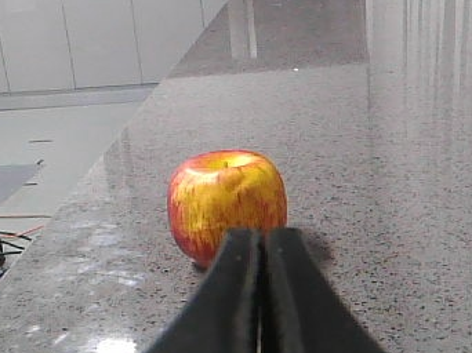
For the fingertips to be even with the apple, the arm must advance 0.237m.
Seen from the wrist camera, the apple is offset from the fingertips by 0.018m left.
